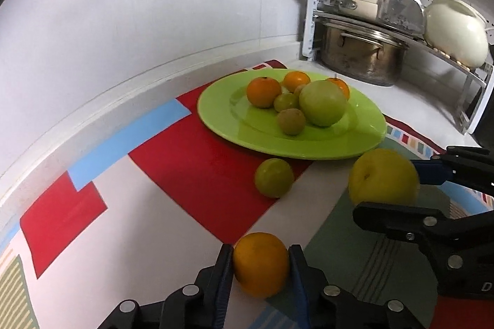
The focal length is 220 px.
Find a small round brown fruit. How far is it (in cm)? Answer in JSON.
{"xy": [291, 120], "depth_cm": 18.7}
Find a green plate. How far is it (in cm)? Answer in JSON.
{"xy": [225, 110], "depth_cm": 21.7}
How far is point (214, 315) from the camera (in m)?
0.07
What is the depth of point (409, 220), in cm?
9.0
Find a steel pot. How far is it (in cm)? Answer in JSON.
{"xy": [363, 54], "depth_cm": 30.6}
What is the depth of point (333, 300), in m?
0.07
